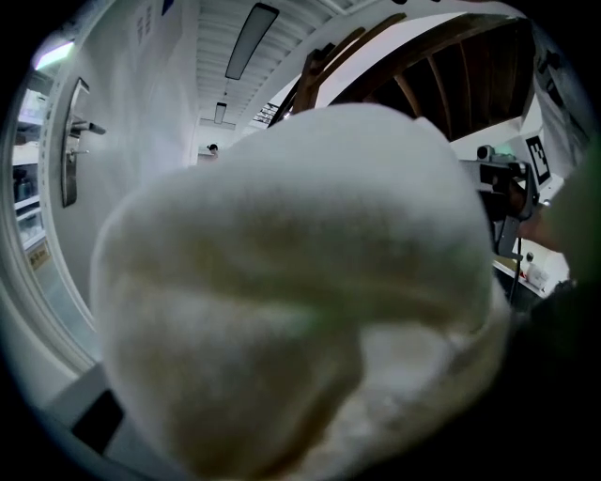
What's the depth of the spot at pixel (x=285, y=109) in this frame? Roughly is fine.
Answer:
about 1.2m
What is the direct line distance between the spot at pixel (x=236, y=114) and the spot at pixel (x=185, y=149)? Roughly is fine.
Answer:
about 1.6m
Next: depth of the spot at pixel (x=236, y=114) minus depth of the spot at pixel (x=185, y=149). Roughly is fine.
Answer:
about 0.6m
